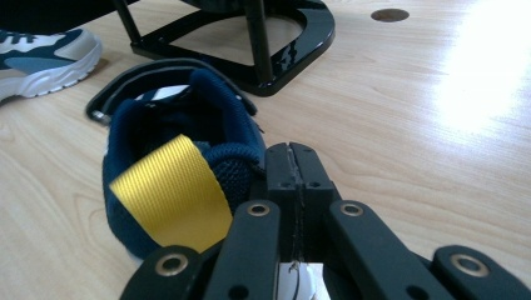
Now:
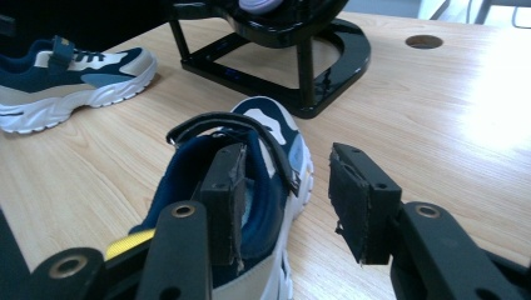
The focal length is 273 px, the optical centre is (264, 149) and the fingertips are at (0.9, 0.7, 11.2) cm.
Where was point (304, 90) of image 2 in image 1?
[260, 64]
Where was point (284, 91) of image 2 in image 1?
[241, 69]
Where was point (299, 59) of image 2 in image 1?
[250, 26]
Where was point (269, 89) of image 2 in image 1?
[225, 67]
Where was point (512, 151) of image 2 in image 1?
[486, 119]
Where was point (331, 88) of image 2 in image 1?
[291, 63]
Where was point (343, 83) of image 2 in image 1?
[304, 57]
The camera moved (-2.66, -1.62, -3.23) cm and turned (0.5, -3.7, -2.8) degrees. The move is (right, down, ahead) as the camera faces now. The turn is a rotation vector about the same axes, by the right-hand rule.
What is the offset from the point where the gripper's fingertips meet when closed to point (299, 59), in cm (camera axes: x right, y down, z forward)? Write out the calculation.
Match in image 1: (250, 26)
Lens distortion: small
Without the rotation = (250, 26) rotated by (-0.5, 3.7, 2.8) degrees = (274, 29)
Shift in y = 29 - 59 = -30 px
Pixels from centre = 29 - 149 = -120 px
Depth = (focal length * move down - pixels from centre * move ahead) / shift = (273 * (-1.62) - (-120) * (-3.23)) / (-30) = (-442.26 - 387.6) / (-30) = -829.86 / (-30) = 27.7 cm
Right of the camera = (x - centre x) * depth / focal length = (299 - 264) * 27.7 / 273 = 3.6 cm
Down from the camera = (y - centre y) * depth / focal length = (59 - 149) * 27.7 / 273 = -9.1 cm
From the fingertips = (right, down, depth) - fingertips = (3.6, -9.1, 27.7) - (0.9, 0.7, 11.2) = (2.7, -9.8, 16.5) cm
Is that point where the fingertips would close? no
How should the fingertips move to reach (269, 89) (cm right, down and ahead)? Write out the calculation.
Match in image 1: (225, 67)
Lens distortion: small
Without the rotation = (225, 67) rotated by (-0.5, 3.7, 2.8) degrees = (247, 69)
Shift in x = 247 - 269 = -22 px
Pixels from centre = 247 - 264 = -17 px
Depth = (focal length * move right - pixels from centre * move ahead) / shift = (273 * (-2.66) - (-17) * (-3.23)) / (-22) = (-726.18 - 54.91) / (-22) = -781.09 / (-22) = 35.5 cm
Right of the camera = (x - centre x) * depth / focal length = (269 - 264) * 35.5 / 273 = 0.7 cm
Down from the camera = (y - centre y) * depth / focal length = (89 - 149) * 35.5 / 273 = -7.8 cm
From the fingertips = (right, down, depth) - fingertips = (0.7, -7.8, 35.5) - (0.9, 0.7, 11.2) = (-0.2, -8.5, 24.3) cm
Is that point where the fingertips would close? no
